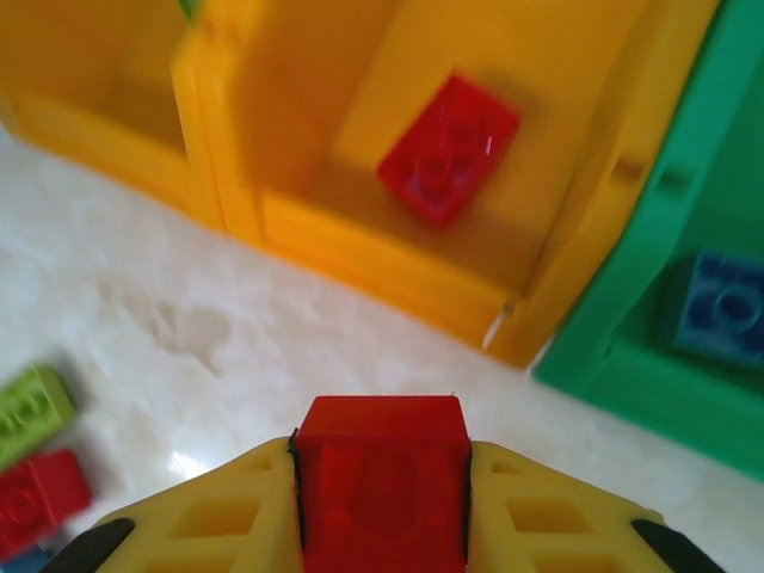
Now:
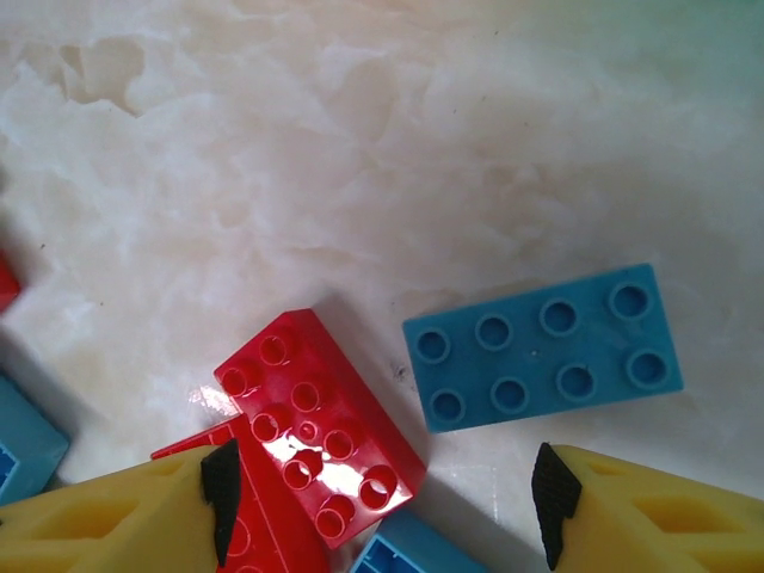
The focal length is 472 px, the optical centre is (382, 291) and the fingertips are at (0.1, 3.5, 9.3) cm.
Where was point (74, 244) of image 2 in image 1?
[147, 466]
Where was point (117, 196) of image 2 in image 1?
[192, 436]
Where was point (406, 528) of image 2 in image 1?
out of view
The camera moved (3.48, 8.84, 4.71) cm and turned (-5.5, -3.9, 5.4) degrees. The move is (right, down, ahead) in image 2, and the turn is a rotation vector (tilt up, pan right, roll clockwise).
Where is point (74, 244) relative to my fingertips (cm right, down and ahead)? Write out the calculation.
Same point in image 1: (147, 466)
Lens distortion: small
Corrected for the turn = (147, 466) rotated by (5.5, 3.9, -5.4) degrees = (207, 430)
Disparity in y = 430 - 244 = 186 px
Pixels from centre = 430 - 291 = 139 px
Depth = (focal length · move down - pixels from centre · move ahead) / disparity = (472 · 8.84 - 139 · 4.71) / 186 = (4172.48 - 654.69) / 186 = 3517.79 / 186 = 18.9 cm
Right of the camera ≈ -12.5 cm
Down from the camera ≈ -1.9 cm
Offset = (right, down, depth) - fingertips = (-12.5, -1.9, 18.9) - (0.1, 3.5, 9.3) = (-12.6, -5.4, 9.6) cm
Between the fingers? no
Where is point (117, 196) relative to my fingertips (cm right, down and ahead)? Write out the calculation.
Same point in image 1: (192, 436)
Lens distortion: small
Corrected for the turn = (192, 436) rotated by (5.5, 3.9, -5.4) degrees = (244, 400)
Disparity in y = 400 - 196 = 204 px
Pixels from centre = 400 - 291 = 109 px
Depth = (focal length · move down - pixels from centre · move ahead) / disparity = (472 · 8.84 - 109 · 4.71) / 204 = (4172.48 - 513.39) / 204 = 3659.09 / 204 = 17.9 cm
Right of the camera ≈ -10.2 cm
Down from the camera ≈ -3.7 cm
Offset = (right, down, depth) - fingertips = (-10.2, -3.7, 17.9) - (0.1, 3.5, 9.3) = (-10.3, -7.2, 8.6) cm
Between the fingers? no
